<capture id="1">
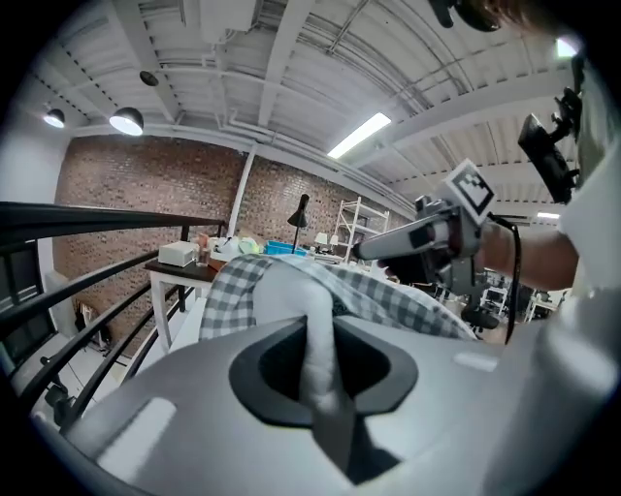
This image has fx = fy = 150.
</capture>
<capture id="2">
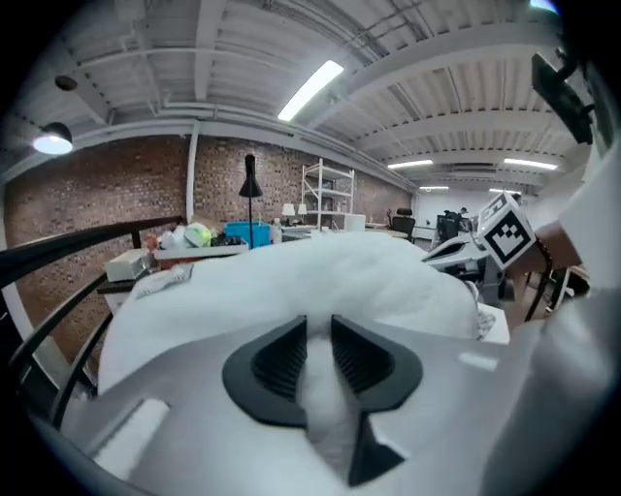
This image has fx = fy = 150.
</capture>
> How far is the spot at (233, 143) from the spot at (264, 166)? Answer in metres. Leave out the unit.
0.71
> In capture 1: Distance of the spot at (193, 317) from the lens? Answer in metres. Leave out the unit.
0.30
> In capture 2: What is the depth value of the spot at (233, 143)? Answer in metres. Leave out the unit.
2.14
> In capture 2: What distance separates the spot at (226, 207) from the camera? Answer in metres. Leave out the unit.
2.32
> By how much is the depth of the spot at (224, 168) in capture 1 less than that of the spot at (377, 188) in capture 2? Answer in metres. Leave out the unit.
2.32
